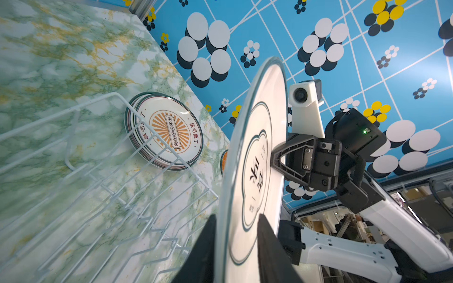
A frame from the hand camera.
How deep is the dish rack seen at (106, 218) relative to the fingertips, in the gripper's pointing direction, in centimetres? 10.3
What lateral correction lines the TCP up with the plate seen at (167, 115), in centimetres? left 17.0
Report the distance the plate seen at (167, 115) lies ahead of the fingertips along the gripper's heading. In centimetres, please. 31.7
